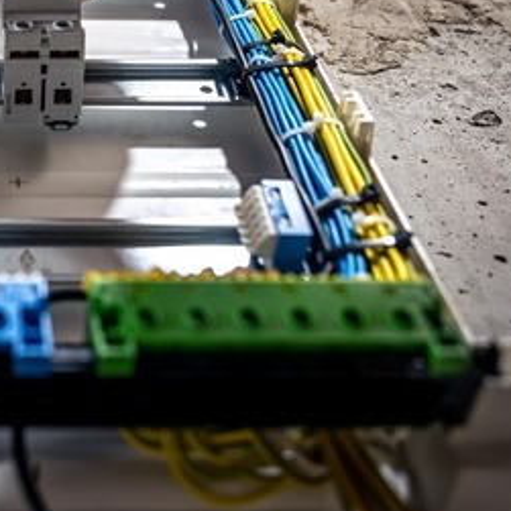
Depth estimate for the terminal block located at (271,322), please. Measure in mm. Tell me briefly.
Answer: Looks like 443 millimetres.
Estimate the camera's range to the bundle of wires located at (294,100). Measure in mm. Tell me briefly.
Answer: It's roughly 570 millimetres from the lens.
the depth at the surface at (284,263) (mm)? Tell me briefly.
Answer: It's 510 millimetres away.
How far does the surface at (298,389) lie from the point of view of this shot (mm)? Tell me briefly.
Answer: Approximately 443 millimetres.
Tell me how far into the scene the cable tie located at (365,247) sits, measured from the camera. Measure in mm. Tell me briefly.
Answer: Depth: 493 millimetres.
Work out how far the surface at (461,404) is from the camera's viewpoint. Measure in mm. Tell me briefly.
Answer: I'd say 441 millimetres.
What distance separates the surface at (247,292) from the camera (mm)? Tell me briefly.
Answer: Close to 453 millimetres.
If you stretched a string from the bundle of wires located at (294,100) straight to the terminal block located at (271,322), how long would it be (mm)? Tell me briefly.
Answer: Roughly 145 millimetres.
